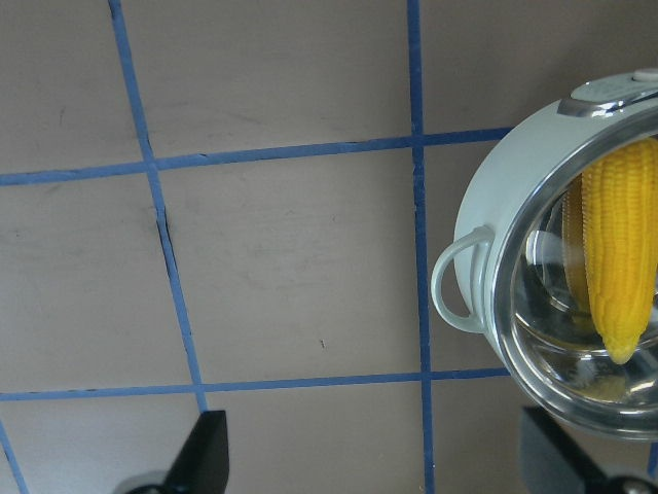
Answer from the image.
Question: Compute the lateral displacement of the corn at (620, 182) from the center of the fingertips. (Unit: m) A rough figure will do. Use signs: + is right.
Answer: +0.19

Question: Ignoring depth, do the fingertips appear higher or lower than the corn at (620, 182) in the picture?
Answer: lower

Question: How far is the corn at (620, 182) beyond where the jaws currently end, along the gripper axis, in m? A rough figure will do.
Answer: 0.17

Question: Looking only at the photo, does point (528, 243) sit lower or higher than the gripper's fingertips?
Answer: higher

